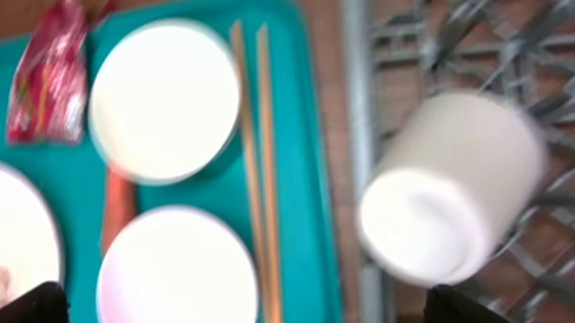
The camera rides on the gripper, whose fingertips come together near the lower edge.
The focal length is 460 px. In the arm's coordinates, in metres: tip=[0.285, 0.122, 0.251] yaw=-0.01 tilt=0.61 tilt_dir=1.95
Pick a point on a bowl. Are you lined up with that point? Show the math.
Bowl: pixel (177, 283)
Spot straight below the gripper: (332, 230)
Error right in the picture ≈ -0.119 m
Error up in the picture ≈ -0.044 m
Picture right, in the arm's axes = (cos(yaw), sin(yaw)) = (cos(-0.01), sin(-0.01)) = (1.000, -0.010)
Picture up, in the arm's axes = (-sin(yaw), cos(yaw)) = (0.010, 1.000)
Move = error right × picture right + error up × picture up = -0.119 × (1.000, -0.010) + (-0.044) × (0.010, 1.000) = (-0.119, -0.043) m
Target = tip + move = (0.285, 0.122) + (-0.119, -0.043) = (0.166, 0.079) m
Distance to move = √((-0.119)² + (-0.043)²) = 0.127 m
Lined up (within 0.02 m)? 0.127 ≥ 0.02, so no
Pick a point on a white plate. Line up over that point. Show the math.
White plate: pixel (167, 95)
Spot straight below the gripper: (332, 230)
Error right in the picture ≈ -0.121 m
Error up in the picture ≈ 0.100 m
Picture right, in the arm's axes = (cos(yaw), sin(yaw)) = (cos(-0.01), sin(-0.01)) = (1.000, -0.010)
Picture up, in the arm's axes = (-sin(yaw), cos(yaw)) = (0.010, 1.000)
Move = error right × picture right + error up × picture up = -0.121 × (1.000, -0.010) + 0.100 × (0.010, 1.000) = (-0.120, 0.101) m
Target = tip + move = (0.285, 0.122) + (-0.120, 0.101) = (0.165, 0.223) m
Distance to move = √((-0.120)² + 0.101²) = 0.157 m
Already lined up (within 0.02 m)? 0.157 ≥ 0.02, so no
